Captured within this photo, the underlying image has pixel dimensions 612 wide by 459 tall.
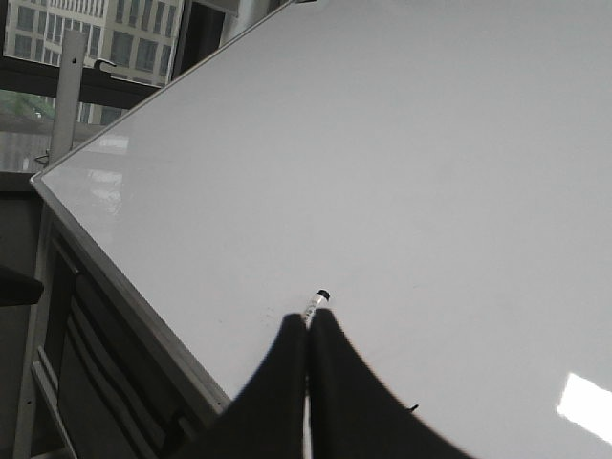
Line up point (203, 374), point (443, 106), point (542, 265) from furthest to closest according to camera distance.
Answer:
point (443, 106), point (203, 374), point (542, 265)

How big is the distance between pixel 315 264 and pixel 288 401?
0.463 m

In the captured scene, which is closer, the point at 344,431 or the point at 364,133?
the point at 344,431

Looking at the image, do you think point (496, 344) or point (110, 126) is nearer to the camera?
point (496, 344)

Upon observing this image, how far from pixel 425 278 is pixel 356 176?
7.48 inches

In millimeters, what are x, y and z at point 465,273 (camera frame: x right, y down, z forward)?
(155, 53, 469)

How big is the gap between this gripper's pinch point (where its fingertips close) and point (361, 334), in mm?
354

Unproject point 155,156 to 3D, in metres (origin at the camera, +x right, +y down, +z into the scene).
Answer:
(-0.268, -0.110, 0.815)

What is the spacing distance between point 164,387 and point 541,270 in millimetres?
473

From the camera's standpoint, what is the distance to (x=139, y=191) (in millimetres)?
757

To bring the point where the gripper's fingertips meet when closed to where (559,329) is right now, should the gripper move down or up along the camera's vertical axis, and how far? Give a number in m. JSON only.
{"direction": "down", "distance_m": 0.062}

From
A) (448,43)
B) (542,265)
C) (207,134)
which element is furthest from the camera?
(207,134)

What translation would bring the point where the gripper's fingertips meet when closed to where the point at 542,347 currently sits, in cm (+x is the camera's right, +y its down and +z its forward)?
(19.5, 7.6, 28.1)

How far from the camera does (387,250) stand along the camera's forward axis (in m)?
0.520

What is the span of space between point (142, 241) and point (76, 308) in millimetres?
275

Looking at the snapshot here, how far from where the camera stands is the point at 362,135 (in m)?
0.670

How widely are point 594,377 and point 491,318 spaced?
0.089 metres

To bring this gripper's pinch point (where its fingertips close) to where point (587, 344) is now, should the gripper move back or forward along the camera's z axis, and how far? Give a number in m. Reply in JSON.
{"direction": "forward", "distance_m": 0.271}

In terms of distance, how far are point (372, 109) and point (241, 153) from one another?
0.214 metres

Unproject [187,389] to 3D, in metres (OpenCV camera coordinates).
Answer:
(-0.129, 0.180, 0.498)

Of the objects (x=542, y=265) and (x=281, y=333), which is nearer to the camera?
(x=281, y=333)

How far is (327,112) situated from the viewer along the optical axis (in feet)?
2.419

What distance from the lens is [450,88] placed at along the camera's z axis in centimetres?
67.7

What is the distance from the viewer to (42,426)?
121.1 centimetres

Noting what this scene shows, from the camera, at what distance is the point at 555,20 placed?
70.5 cm

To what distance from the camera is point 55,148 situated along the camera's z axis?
36.27 inches

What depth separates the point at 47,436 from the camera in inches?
48.52
